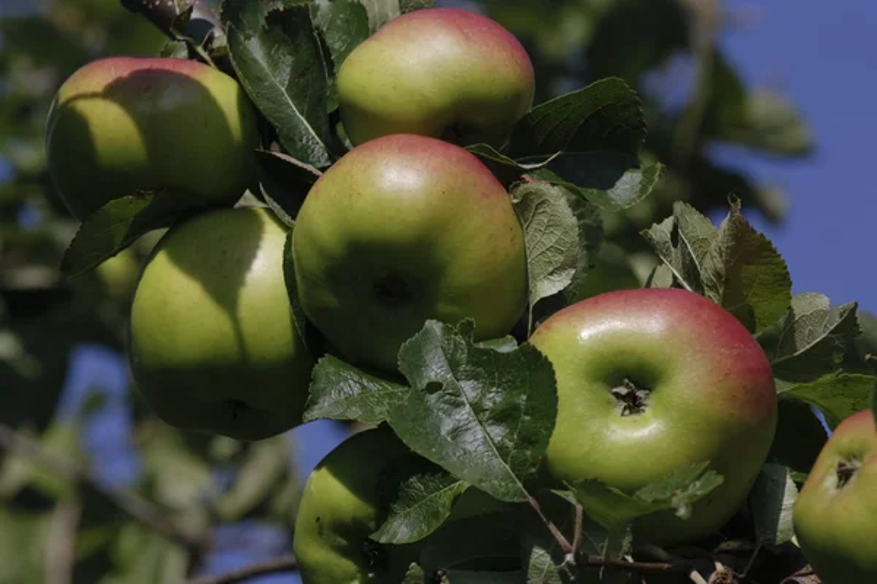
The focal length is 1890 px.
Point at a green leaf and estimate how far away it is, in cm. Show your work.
Location: (477, 408)
Edge pixels: (409, 339), (535, 470)
Span in pixels = √((535 − 409)² + (470 − 339)²) = 182 px
Real span ≈ 5.8 cm
Distance = focal length × real span / span in pixels = 1890 × 5.8 / 182 = 60.2 cm
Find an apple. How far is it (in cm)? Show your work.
Location: (659, 400)
Edge pixels: (569, 307), (744, 497)
Span in pixels = √((744 − 569)² + (497 − 307)²) = 258 px
Real span ≈ 8.3 cm
Distance = focal length × real span / span in pixels = 1890 × 8.3 / 258 = 60.8 cm
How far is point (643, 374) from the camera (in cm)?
61.3
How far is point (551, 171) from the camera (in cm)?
69.5
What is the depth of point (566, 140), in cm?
69.5
